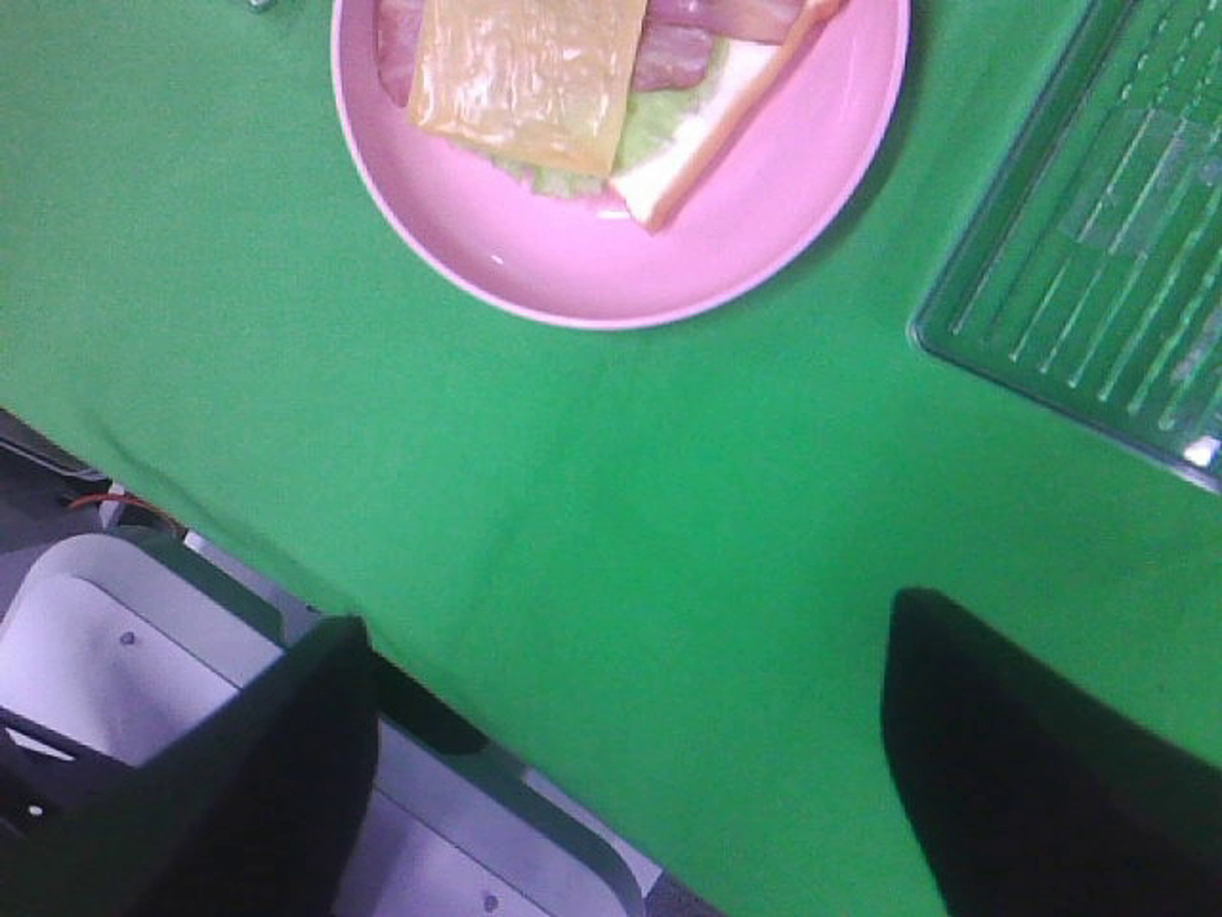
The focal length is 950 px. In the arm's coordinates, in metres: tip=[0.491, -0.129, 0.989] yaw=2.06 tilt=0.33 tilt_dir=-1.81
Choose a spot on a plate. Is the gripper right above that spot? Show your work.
Plate: at (562, 262)
Going straight down, the gripper lands at: (759, 414)
Error right in the image ~ -0.077 m
Error up in the image ~ 0.056 m
Image right, in the arm's axes = (cos(yaw), sin(yaw)) = (cos(2.06), sin(2.06)) = (-0.470, 0.883)
Image up, in the arm's axes = (-sin(yaw), cos(yaw)) = (-0.883, -0.470)
Move = error right * image right + error up * image up = -0.077 * (-0.470, 0.883) + 0.056 * (-0.883, -0.470) = (-0.013, -0.094) m
New position = tip + move = (0.491, -0.129) + (-0.013, -0.094) = (0.478, -0.223) m
Distance to move = sqrt((-0.013)**2 + (-0.094)**2) = 0.095 m
Lined up (within 0.02 m)? 0.095 >= 0.02, so no
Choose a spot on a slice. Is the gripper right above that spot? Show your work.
Slice: at (655, 182)
Going straight down, the gripper lands at: (759, 414)
Error right in the image ~ -0.037 m
Error up in the image ~ 0.083 m
Image right, in the arm's axes = (cos(yaw), sin(yaw)) = (cos(2.06), sin(2.06)) = (-0.470, 0.883)
Image up, in the arm's axes = (-sin(yaw), cos(yaw)) = (-0.883, -0.470)
Move = error right * image right + error up * image up = -0.037 * (-0.470, 0.883) + 0.083 * (-0.883, -0.470) = (-0.056, -0.072) m
New position = tip + move = (0.491, -0.129) + (-0.056, -0.072) = (0.435, -0.201) m
Distance to move = sqrt((-0.056)**2 + (-0.072)**2) = 0.091 m
Lined up (within 0.02 m)? 0.091 >= 0.02, so no
